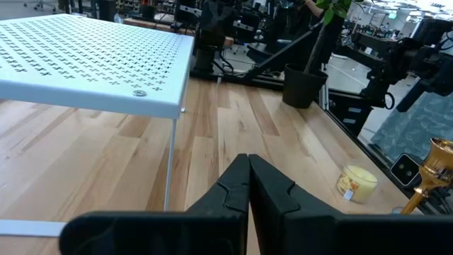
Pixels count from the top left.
For alignment with the candle at column 357, row 183, is a rightward move of the end effector required?
[A] No
[B] Yes
Answer: [B]
How far does the hand have to reach forward to get level with the candle at column 357, row 183?
[A] 78.4cm
[B] 38.9cm
[C] 19.3cm
[D] 158.1cm
Answer: [C]
